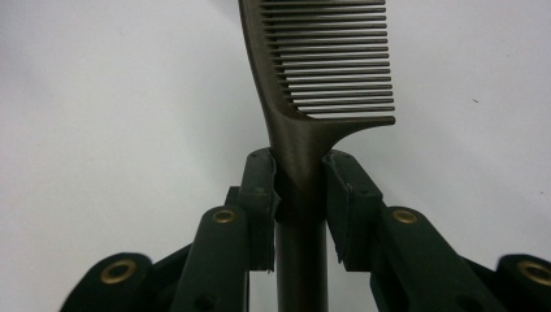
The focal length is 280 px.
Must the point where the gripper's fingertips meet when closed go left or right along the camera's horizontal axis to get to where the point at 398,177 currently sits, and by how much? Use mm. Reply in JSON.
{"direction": "right", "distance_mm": 64}

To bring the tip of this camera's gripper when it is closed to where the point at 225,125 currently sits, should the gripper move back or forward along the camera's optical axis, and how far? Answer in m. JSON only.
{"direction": "forward", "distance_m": 0.069}

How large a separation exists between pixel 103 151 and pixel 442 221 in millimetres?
210

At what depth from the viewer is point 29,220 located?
169 mm

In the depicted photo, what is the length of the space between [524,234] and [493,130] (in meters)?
0.062

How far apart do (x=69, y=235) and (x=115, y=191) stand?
3.5cm

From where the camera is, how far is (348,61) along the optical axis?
0.091 metres

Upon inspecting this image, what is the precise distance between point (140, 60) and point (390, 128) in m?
0.176

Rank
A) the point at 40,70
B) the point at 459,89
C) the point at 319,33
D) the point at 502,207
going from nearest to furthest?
the point at 319,33
the point at 502,207
the point at 459,89
the point at 40,70

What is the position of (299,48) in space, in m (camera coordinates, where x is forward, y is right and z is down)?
(0.091, 0.008, -0.035)

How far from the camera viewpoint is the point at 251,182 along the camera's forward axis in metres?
0.082

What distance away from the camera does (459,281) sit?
50mm

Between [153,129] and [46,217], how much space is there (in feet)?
0.269

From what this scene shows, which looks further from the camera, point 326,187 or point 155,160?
point 155,160

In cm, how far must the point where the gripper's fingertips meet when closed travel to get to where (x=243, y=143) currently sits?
7.2

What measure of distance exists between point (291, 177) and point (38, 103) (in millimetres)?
200

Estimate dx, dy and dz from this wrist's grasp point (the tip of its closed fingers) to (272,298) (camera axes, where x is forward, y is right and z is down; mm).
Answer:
(38, -10, 67)

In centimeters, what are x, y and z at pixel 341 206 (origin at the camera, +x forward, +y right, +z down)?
(8.0, 1.9, 1.4)

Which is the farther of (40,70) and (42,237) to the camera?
(40,70)

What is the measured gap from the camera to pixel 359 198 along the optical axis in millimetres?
73

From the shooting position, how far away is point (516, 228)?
0.155 meters

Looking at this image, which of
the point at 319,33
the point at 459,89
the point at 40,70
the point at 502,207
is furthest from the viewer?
the point at 40,70

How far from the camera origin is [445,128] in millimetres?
174

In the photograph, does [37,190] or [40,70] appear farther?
[40,70]

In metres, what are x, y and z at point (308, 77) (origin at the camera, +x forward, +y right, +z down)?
(0.092, 0.011, -0.026)

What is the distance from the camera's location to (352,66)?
0.297 ft

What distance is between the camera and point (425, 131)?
173 mm
